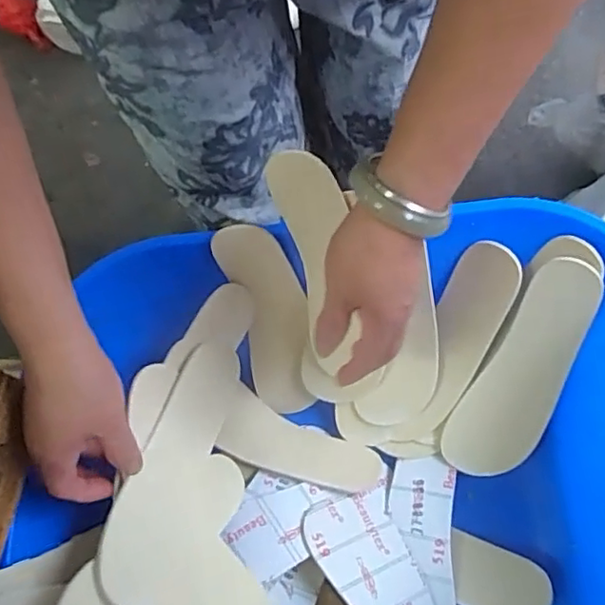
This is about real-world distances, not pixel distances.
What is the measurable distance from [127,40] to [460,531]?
0.51m

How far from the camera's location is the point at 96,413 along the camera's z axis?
1.318ft

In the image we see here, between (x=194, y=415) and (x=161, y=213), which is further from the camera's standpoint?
(x=161, y=213)

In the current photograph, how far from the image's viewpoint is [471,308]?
528 millimetres

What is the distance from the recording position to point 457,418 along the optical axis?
552 millimetres

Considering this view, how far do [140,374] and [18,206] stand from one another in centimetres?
16.0

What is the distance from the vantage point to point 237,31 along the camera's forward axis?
55.8 centimetres

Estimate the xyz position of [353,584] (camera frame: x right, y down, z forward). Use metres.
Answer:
(0.043, 0.238, 0.494)

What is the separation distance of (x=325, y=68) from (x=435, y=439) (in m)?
0.40

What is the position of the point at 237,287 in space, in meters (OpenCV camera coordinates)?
(-0.057, -0.012, 0.548)

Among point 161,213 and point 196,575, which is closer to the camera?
point 196,575

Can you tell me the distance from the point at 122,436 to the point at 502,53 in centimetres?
33.3

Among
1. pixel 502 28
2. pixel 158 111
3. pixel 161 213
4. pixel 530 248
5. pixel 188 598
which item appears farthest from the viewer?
pixel 161 213

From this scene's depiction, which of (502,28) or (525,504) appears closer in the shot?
(502,28)

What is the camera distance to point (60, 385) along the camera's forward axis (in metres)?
0.39

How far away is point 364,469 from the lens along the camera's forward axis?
1.877ft

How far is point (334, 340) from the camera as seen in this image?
0.43 m

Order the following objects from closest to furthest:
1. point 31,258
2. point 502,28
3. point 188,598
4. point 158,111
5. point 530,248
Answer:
point 502,28
point 31,258
point 188,598
point 530,248
point 158,111

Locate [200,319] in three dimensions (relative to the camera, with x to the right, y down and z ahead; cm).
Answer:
(-8.7, 1.5, 52.7)

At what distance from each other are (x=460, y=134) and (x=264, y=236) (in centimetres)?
19.9

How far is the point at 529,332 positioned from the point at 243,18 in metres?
0.37

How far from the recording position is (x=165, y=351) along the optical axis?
1.652 ft

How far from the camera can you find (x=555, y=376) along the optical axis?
1.658ft
